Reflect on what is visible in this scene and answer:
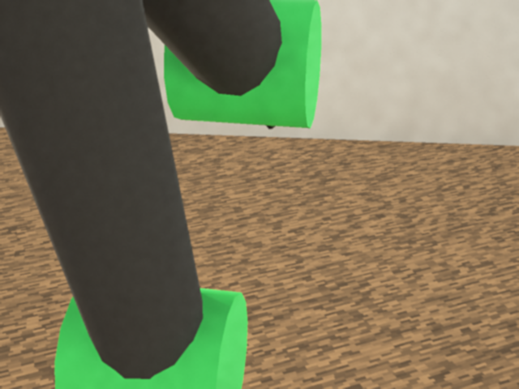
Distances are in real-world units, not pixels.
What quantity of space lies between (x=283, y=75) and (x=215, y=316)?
0.491ft

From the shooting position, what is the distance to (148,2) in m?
0.334

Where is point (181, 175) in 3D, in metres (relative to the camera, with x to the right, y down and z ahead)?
(-0.335, -0.082, 3.218)

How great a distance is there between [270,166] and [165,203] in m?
2.985

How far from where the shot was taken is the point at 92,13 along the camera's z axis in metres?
0.243

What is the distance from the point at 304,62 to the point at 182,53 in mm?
83

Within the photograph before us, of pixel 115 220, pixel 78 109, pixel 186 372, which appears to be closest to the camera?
pixel 78 109

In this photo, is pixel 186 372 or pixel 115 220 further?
pixel 186 372

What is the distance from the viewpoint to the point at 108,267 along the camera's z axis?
0.324 meters

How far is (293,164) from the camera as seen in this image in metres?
3.324

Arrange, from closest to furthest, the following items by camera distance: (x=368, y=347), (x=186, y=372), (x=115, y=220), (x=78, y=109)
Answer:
(x=78, y=109), (x=115, y=220), (x=186, y=372), (x=368, y=347)

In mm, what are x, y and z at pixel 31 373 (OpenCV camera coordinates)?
(-622, 488, 2048)

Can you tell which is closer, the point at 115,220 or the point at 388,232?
the point at 115,220

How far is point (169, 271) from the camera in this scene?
1.127 feet

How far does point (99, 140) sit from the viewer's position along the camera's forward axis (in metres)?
0.275

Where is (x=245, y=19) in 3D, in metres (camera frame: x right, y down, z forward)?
(-0.007, -0.089, 0.381)

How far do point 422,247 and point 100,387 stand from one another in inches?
92.90

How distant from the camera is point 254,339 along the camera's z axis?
7.161 ft

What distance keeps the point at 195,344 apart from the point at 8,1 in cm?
21.2

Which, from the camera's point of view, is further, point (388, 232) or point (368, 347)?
point (388, 232)

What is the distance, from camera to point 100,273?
1.074ft

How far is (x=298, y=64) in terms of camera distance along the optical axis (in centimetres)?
44.5

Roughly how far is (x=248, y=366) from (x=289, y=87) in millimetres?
1708
